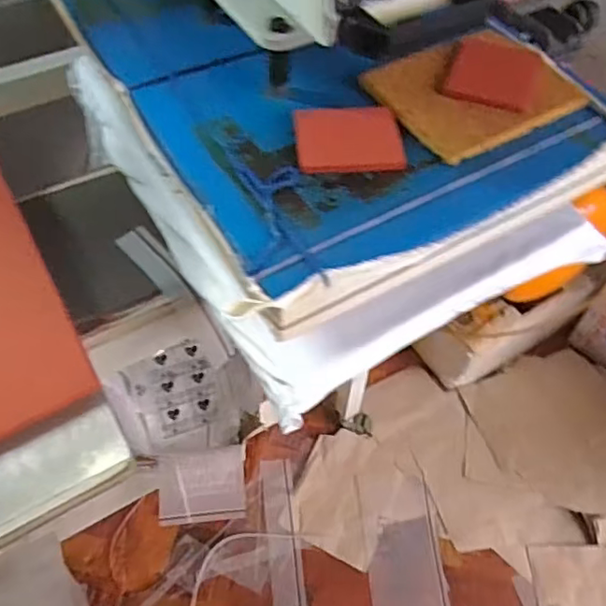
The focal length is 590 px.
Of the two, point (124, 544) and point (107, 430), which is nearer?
point (107, 430)

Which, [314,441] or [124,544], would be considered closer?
[124,544]

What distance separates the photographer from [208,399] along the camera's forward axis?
115.7 cm

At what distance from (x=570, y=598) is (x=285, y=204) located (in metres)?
1.221

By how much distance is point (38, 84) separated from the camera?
0.957 m

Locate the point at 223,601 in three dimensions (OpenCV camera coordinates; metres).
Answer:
(-0.169, 0.633, 1.247)

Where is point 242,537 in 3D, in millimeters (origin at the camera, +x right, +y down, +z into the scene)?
(-136, 526, 1323)

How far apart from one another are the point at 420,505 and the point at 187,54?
1120mm

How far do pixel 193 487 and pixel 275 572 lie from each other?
366mm

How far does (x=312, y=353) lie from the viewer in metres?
0.558

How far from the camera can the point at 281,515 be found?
1353mm

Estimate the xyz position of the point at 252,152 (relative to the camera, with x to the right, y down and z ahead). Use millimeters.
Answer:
(-45, -133, 521)

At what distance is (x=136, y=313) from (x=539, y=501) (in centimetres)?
108.7

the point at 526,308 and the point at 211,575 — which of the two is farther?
the point at 526,308

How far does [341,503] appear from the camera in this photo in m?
1.374

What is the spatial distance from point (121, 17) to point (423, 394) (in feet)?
3.779

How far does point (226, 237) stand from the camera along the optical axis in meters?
0.477

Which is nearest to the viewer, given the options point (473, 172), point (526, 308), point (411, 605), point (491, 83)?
point (473, 172)

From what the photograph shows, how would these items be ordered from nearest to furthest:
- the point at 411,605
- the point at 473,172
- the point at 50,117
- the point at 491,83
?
the point at 473,172 → the point at 491,83 → the point at 50,117 → the point at 411,605

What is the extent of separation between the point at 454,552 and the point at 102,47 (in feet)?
3.995

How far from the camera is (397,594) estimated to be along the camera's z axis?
1280 millimetres

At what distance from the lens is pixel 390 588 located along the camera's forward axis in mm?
1284

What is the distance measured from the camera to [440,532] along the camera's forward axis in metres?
1.343
